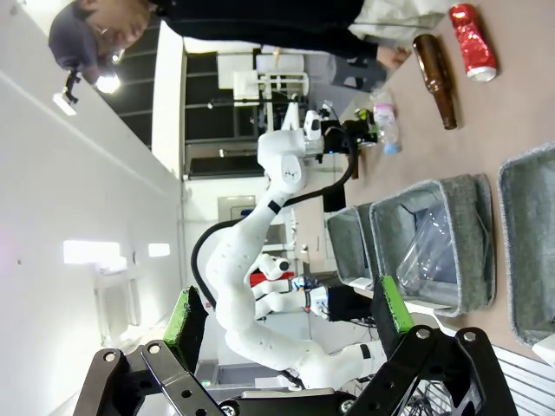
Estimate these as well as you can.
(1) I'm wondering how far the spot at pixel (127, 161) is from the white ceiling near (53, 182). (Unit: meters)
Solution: 1.57 m or so.
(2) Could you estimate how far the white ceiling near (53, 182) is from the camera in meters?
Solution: 1.86 m or so.
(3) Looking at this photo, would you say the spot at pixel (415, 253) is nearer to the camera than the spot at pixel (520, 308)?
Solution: Nope.
